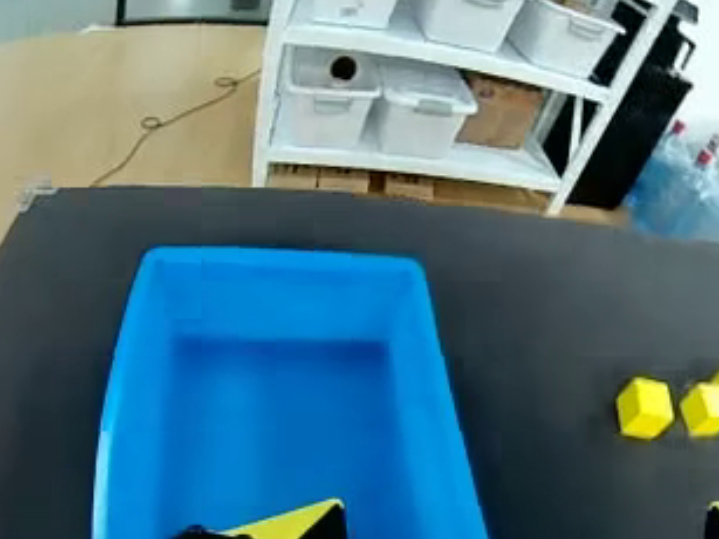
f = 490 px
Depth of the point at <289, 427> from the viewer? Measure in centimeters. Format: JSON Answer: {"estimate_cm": 28.2}
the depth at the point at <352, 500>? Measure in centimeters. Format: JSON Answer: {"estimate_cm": 25.4}
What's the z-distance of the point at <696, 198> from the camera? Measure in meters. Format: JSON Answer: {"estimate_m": 1.495}
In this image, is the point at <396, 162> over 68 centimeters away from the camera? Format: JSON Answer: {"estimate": true}
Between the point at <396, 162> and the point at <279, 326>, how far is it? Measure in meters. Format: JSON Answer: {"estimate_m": 1.354}
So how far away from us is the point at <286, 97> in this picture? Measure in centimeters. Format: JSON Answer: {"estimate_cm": 147.4}
